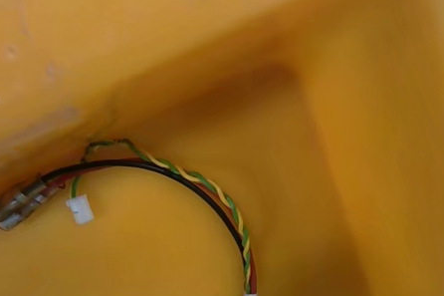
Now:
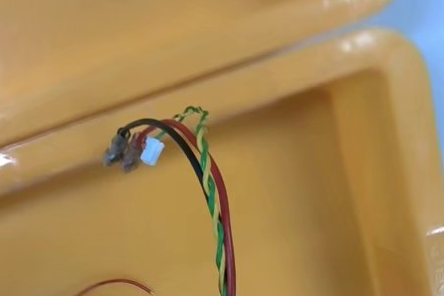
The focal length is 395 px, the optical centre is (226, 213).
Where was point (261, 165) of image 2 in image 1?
[182, 219]
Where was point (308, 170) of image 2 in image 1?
[272, 219]
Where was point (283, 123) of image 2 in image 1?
[212, 136]
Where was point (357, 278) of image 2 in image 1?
out of view
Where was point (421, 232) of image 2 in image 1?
out of view
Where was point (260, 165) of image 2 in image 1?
[180, 219]
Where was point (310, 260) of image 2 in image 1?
out of view
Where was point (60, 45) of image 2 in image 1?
out of view
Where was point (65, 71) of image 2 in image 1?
out of view
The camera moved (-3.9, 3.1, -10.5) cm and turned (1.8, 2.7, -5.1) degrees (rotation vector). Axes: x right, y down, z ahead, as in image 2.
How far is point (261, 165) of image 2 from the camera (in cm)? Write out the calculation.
In image 1: (182, 219)
Lens distortion: small
Corrected for the turn = (182, 219) rotated by (-1.8, -2.7, 5.1) degrees = (162, 227)
Parallax in x = 162 - 261 = -99 px
Pixels from centre = 162 - 226 = -64 px
Depth = (focal length × move right - pixels from centre × move ahead) / parallax = (395 × (-3.9) - (-64) × (-10.5)) / (-99) = (-1540.5 - 672) / (-99) = -2212.5 / (-99) = 22.3 cm
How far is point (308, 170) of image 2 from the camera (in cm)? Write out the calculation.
In image 1: (272, 219)
Lens distortion: small
Corrected for the turn = (272, 219) rotated by (-1.8, -2.7, 5.1) degrees = (252, 235)
Parallax in y = 235 - 170 = 65 px
Pixels from centre = 235 - 213 = 22 px
Depth = (focal length × move down - pixels from centre × move ahead) / parallax = (395 × 3.1 - 22 × (-10.5)) / 65 = (1224.5 - (-231)) / 65 = 1455.5 / 65 = 22.4 cm
